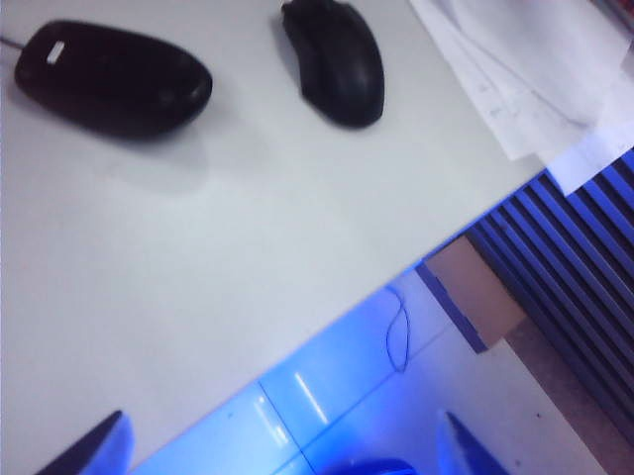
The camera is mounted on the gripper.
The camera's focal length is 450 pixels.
What lateral and vertical jog brings the TCP onto the line toward the black mouse near (x=333, y=42)? No need to be exact. Reply in plain English.
The in-plane displacement between the gripper axis and the black mouse near (x=333, y=42) amounts to 1 cm to the right and 5 cm up.

Would the black mouse near (x=333, y=42) remain out ahead of the end effector after it moves 50 cm forward?
No.

